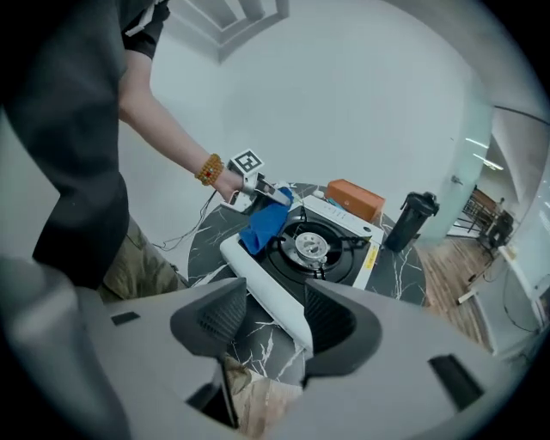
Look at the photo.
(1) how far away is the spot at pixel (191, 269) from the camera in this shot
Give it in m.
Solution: 0.281 m
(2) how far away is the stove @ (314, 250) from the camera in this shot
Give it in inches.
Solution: 9.8 in
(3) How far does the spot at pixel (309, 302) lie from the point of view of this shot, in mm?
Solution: 97 mm
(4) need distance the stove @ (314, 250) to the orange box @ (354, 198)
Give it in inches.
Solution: 14.6 in
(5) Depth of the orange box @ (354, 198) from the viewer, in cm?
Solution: 48.5 cm
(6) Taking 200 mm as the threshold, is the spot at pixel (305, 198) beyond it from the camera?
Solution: yes
